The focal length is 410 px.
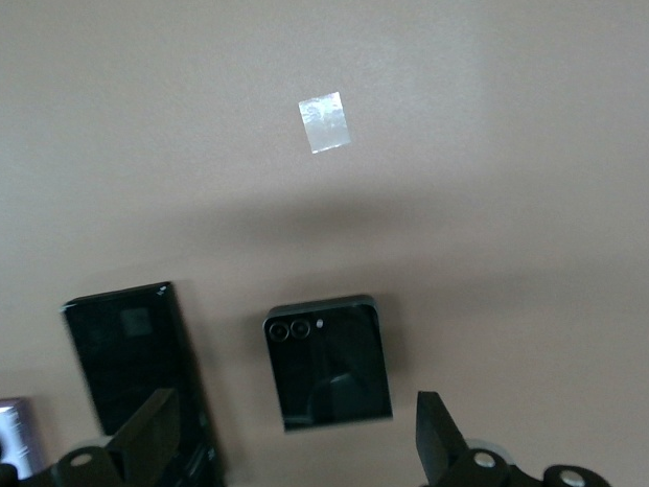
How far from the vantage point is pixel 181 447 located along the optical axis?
0.28 metres

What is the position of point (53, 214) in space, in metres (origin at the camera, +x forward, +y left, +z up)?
(0.251, 0.169, 0.018)

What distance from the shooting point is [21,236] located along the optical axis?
0.835ft

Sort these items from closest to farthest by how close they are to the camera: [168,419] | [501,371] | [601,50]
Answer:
[168,419] < [601,50] < [501,371]

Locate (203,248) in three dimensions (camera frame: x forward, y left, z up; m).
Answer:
(0.254, 0.076, -0.003)

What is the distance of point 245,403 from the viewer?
277 mm

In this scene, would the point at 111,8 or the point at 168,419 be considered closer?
the point at 168,419

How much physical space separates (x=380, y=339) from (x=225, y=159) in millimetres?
145

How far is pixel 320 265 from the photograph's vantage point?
255 mm

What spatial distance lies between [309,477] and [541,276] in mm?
211

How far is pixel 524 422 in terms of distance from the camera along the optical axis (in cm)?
27.5

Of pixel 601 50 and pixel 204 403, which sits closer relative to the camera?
pixel 601 50

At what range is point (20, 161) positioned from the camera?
0.800 ft

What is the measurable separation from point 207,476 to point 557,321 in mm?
259

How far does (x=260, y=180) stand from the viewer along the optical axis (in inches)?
9.61

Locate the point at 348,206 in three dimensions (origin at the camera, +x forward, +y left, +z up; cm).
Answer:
(24.6, -1.5, 2.2)

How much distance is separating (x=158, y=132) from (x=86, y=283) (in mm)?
110

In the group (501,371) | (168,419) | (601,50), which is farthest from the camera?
(501,371)

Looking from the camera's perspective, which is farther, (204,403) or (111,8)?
(204,403)

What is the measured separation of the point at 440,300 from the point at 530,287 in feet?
0.19

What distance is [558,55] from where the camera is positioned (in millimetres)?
226

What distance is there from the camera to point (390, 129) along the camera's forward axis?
0.775 ft

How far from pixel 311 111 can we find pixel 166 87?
0.09 m
